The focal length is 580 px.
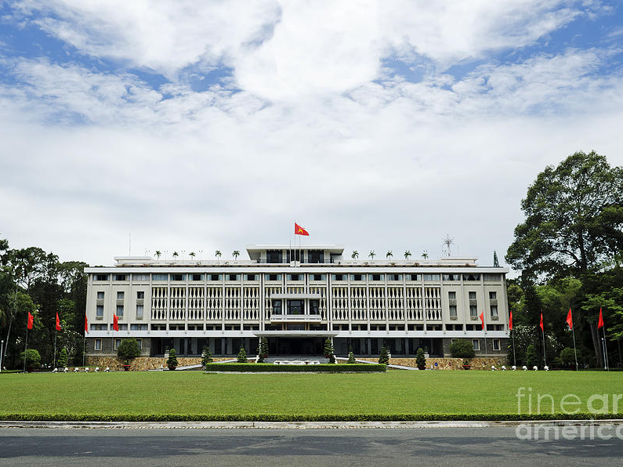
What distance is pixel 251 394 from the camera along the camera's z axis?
24216mm

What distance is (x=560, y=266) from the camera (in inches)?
2723

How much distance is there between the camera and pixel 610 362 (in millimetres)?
66320

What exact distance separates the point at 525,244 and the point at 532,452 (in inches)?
2444

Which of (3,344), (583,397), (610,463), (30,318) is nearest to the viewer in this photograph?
(610,463)

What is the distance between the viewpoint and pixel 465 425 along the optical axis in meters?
14.9

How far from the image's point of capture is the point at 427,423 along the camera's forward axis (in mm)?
15070

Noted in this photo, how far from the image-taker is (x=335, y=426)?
14614mm

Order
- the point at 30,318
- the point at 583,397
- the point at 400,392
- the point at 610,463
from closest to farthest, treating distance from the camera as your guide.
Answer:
1. the point at 610,463
2. the point at 583,397
3. the point at 400,392
4. the point at 30,318

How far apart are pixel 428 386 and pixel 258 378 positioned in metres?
15.0

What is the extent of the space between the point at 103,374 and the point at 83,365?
2850 cm

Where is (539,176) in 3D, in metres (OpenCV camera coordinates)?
(28.01, -6.98, 71.46)

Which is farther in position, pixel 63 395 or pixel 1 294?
pixel 1 294

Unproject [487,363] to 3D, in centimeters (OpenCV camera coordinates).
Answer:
(2418, 1790, 7975)

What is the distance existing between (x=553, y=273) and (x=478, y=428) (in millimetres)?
60651

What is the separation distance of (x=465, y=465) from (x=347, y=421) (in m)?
5.76

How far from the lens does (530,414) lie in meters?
15.9

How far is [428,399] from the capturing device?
71.2 ft

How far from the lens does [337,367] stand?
5211 cm

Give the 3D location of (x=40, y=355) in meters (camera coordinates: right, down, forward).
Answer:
(-35.16, 15.80, 74.92)

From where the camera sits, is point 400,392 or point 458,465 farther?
point 400,392

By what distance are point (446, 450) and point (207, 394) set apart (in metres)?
14.8

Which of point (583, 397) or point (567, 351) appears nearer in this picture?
point (583, 397)
